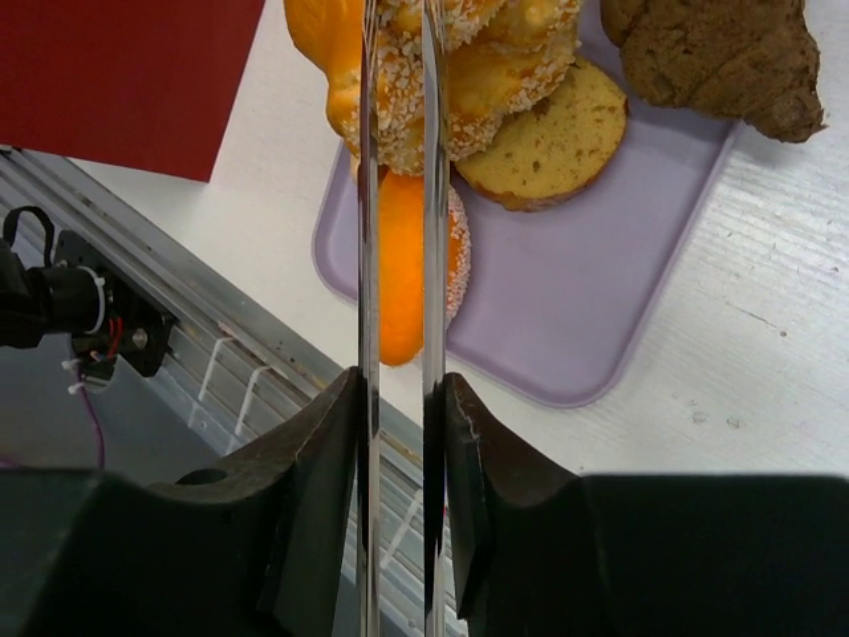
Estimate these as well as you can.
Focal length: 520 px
Starting at the orange bun at (402, 193) and applying the offset to the brown-crusted slice at (552, 149) twice, on which side of the brown-crusted slice at (552, 149) do you land, right or left?
right

Suppose a robot labels objects in order along a horizontal pass, and the orange bun at (402, 193) gets an earlier label than the brown-crusted slice at (552, 149). Did it start at the left or right?
left

If a spotlight crossed the photo starting at the left edge, would it light the tray at (567, 278) before or after lighting the centre?
after

